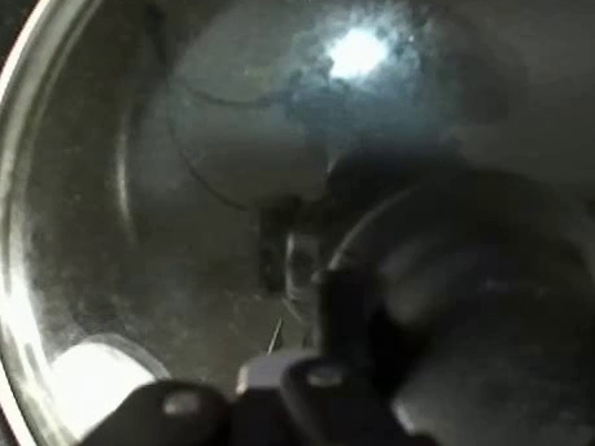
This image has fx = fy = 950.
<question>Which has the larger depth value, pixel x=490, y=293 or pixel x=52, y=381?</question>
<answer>pixel x=52, y=381</answer>
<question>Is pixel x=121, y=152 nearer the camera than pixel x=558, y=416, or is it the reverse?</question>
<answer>pixel x=558, y=416</answer>
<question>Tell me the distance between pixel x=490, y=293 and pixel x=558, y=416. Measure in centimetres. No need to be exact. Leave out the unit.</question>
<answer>2</answer>
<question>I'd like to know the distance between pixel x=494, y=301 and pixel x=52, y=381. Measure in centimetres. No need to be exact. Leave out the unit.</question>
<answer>10</answer>
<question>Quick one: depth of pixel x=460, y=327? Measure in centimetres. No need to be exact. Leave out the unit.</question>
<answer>15</answer>
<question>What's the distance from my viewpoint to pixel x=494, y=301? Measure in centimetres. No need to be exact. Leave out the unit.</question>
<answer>15</answer>
